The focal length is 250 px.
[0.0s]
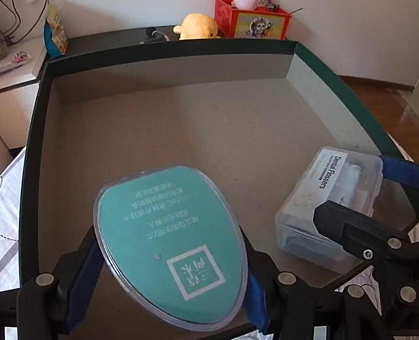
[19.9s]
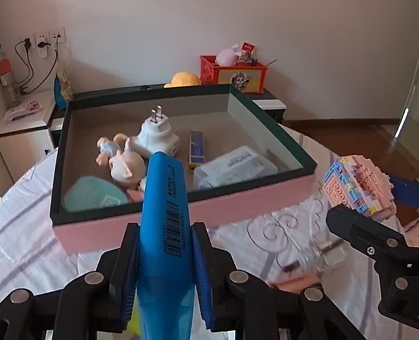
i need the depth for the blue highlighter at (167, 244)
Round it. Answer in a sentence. The blue highlighter at (167, 244) sits about 4 inches away.
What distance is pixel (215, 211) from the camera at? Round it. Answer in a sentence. I'd estimate 9 inches.
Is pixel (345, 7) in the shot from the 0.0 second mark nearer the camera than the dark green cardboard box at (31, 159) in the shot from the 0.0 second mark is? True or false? false
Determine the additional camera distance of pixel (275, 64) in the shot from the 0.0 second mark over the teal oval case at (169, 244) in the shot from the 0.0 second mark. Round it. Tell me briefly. Roughly 8 inches farther from the camera.
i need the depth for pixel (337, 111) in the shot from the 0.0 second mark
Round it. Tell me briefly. Roughly 9 inches from the viewpoint.
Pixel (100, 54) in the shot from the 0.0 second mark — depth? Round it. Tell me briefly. Estimated at 8 inches.
